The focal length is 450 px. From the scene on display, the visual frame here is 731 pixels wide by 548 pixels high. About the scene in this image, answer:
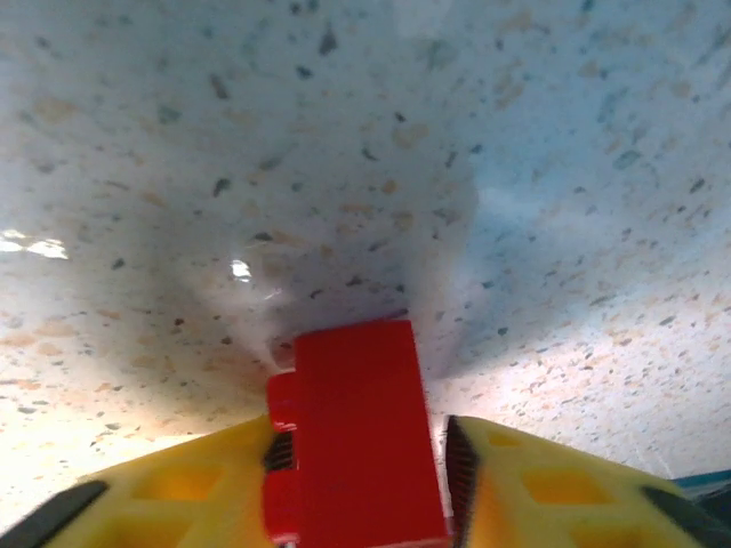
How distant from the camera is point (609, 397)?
13.6cm

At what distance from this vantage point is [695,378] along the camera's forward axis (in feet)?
0.47

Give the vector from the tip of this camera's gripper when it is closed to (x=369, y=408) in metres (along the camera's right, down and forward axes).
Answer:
(-0.001, -0.016, -0.032)

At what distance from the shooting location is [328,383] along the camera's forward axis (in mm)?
64

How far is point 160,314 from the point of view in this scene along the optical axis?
0.201 feet

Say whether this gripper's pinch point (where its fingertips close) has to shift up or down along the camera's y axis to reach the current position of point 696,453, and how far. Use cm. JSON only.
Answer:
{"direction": "down", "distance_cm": 6.8}

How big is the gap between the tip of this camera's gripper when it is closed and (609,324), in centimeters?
5.8

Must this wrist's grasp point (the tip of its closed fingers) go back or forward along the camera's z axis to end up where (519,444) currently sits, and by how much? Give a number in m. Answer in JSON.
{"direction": "back", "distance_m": 0.019}

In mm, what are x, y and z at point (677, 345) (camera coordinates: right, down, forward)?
(83, 19, 117)

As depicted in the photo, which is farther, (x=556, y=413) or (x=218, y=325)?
(x=556, y=413)

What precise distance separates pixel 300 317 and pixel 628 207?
2.11 inches

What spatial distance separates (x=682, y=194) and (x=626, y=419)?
12.1 centimetres

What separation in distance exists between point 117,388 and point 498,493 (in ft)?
0.20

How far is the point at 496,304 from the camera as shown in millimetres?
80

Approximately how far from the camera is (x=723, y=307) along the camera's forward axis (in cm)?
10.6

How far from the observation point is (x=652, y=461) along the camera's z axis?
0.23 metres

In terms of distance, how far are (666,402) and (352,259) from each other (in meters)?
0.15

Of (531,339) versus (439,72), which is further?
(531,339)

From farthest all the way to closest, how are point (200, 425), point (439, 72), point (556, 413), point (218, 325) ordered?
point (556, 413) > point (200, 425) > point (218, 325) > point (439, 72)

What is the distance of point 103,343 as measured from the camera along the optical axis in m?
0.06

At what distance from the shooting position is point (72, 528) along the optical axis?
0.173 feet

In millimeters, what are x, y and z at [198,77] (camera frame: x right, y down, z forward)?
(-15, -18, 40)

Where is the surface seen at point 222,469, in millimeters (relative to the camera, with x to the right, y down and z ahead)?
(-22, 30, 67)

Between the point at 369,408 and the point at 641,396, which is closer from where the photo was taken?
the point at 369,408

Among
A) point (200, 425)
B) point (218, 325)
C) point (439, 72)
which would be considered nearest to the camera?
point (439, 72)

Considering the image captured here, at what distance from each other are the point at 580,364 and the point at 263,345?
81 millimetres
